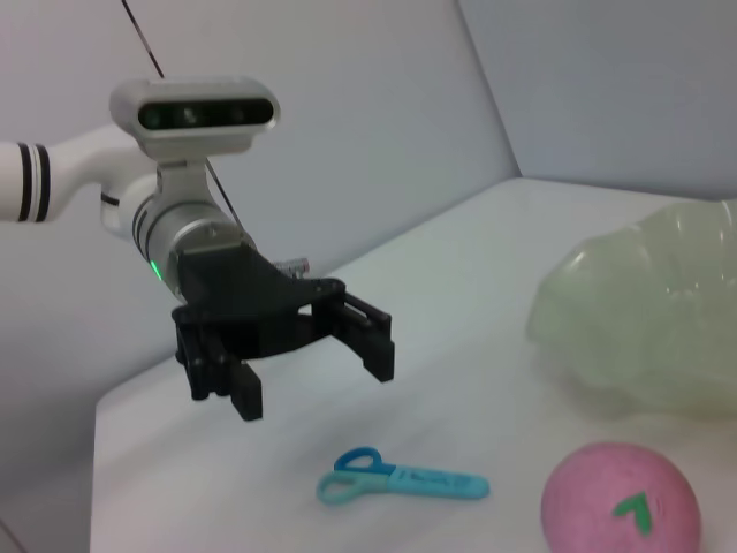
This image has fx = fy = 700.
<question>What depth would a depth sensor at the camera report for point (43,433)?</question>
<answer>0.801 m</answer>
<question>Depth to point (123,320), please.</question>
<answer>0.813 m</answer>
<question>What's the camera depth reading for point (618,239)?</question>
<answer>0.517 m</answer>
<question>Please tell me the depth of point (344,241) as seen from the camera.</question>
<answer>0.898 m</answer>
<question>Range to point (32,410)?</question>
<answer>0.792 m</answer>
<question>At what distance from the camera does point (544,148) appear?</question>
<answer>0.860 m</answer>
